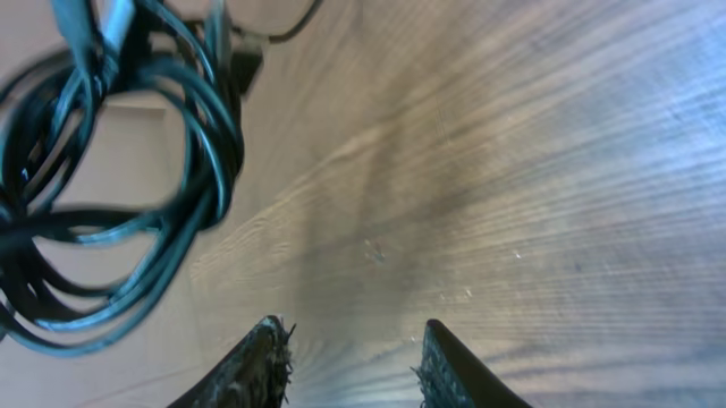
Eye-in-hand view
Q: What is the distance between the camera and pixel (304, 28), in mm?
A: 340 mm
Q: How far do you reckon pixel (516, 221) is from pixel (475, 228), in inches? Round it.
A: 1 in
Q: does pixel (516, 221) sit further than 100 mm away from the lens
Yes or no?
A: Yes
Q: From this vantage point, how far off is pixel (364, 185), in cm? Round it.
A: 29 cm
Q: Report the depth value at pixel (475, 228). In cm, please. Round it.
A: 21 cm
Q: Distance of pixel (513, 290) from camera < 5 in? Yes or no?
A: No
